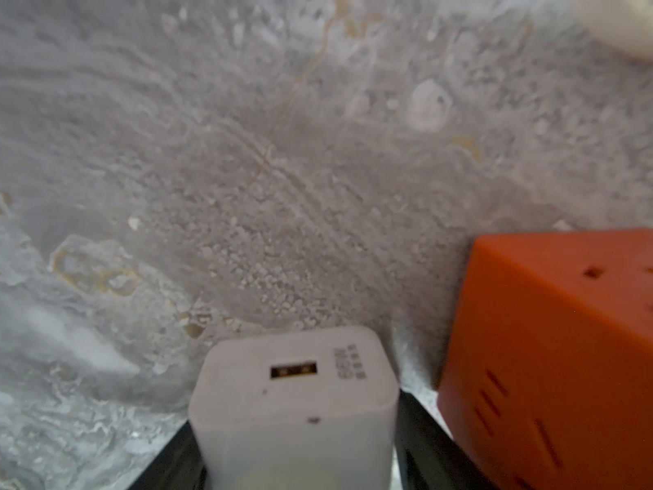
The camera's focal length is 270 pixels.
Depth to the desk at (219,148), please. Give it in millimeters. Return JSON. Answer: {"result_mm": 64}
Please tell me whether the spot at (420,275) or the spot at (93,154) is farther from the camera. Return JSON. Answer: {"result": "spot at (420,275)"}
What's the camera depth reading for the spot at (418,133)? Give it in millimeters. Return JSON. Answer: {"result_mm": 68}
Range to the spot at (458,372)? Give it in millimeters. Return JSON. Answer: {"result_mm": 84}
how far is the spot at (287,281) from the spot at (93,154) in real life
Give it in millimeters. Return JSON. Answer: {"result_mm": 55}
